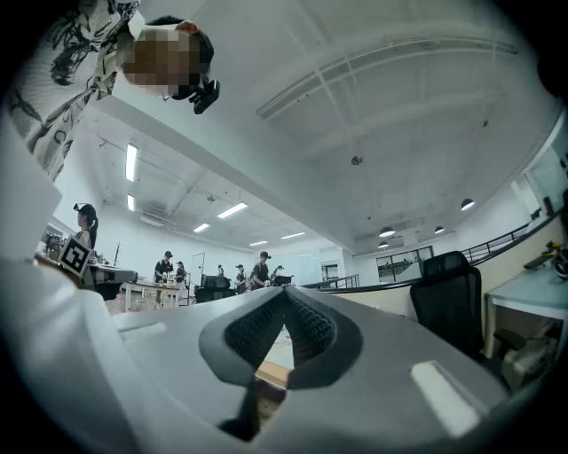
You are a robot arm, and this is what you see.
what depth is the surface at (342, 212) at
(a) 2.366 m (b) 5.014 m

b

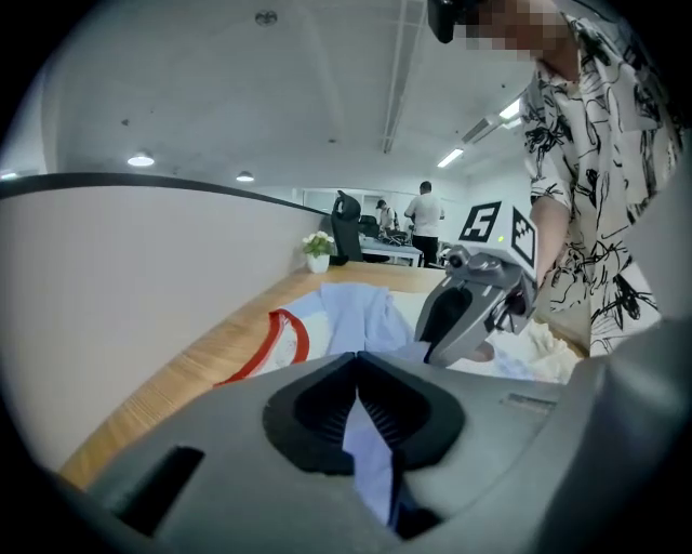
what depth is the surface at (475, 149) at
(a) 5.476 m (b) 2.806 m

b

